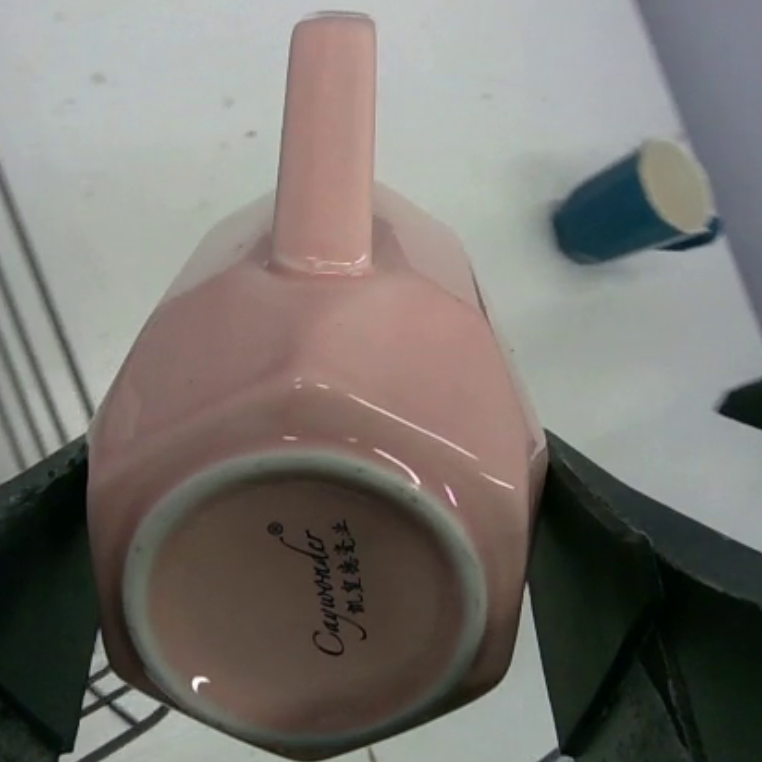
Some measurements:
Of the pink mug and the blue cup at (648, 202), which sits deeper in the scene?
The blue cup.

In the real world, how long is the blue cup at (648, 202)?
128 mm.

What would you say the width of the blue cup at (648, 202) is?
77 mm.

